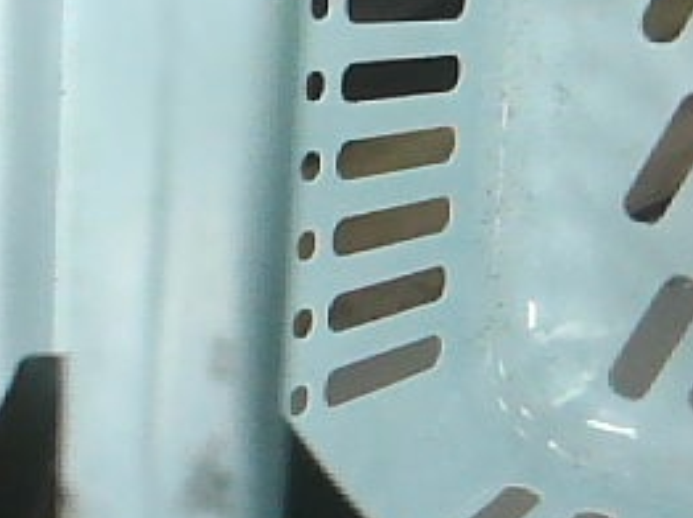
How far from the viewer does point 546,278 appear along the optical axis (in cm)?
32.5

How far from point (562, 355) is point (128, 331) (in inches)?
10.07

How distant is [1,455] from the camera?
9.6 centimetres

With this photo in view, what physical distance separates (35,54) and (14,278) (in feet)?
0.128

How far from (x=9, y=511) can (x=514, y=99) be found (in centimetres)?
24.4

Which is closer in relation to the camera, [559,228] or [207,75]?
[207,75]

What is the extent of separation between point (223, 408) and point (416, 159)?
22.6 centimetres

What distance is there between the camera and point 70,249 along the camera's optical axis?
0.080 meters

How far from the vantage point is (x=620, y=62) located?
12.06 inches

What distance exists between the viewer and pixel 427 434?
12.42 inches

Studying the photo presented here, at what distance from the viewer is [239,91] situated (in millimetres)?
78

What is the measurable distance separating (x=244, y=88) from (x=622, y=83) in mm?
241

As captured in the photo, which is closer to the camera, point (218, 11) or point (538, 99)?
point (218, 11)

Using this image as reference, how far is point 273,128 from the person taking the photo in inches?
3.08

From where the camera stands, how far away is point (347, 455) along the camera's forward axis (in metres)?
0.299

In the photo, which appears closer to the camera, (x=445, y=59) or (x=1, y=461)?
(x=1, y=461)

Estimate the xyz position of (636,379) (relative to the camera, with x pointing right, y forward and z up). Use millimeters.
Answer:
(65, 321, -27)

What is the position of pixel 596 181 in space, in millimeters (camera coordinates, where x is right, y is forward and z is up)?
(57, 315, 19)

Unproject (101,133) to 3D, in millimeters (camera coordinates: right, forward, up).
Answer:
(-15, 79, 8)

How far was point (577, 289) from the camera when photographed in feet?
1.059

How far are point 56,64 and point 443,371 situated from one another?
0.449 feet
